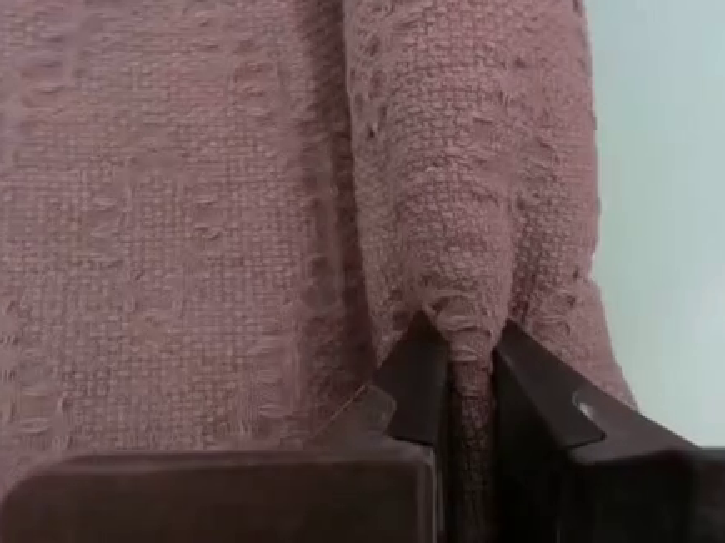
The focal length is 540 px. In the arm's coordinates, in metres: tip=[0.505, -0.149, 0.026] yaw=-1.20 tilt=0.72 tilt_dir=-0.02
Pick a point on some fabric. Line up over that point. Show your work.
Fabric: at (235, 144)
Going straight down, the gripper lands at: (429, 354)
Gap right in the picture ≈ -0.049 m
Gap up in the picture ≈ 0.046 m
Picture right, in the arm's axes = (cos(yaw), sin(yaw)) = (cos(-1.20), sin(-1.20)) = (0.362, -0.932)
Picture up, in the arm's axes = (-sin(yaw), cos(yaw)) = (0.932, 0.362)
Move = gap right · picture right + gap up · picture up = -0.049 · (0.362, -0.932) + 0.046 · (0.932, 0.362) = (0.025, 0.062) m
Goal = tip + move = (0.505, -0.149) + (0.025, 0.062) = (0.530, -0.087) m
Distance to move = √(0.025² + 0.062²) = 0.067 m
Already lined up (within 0.02 m)? 0.067 ≥ 0.02, so no
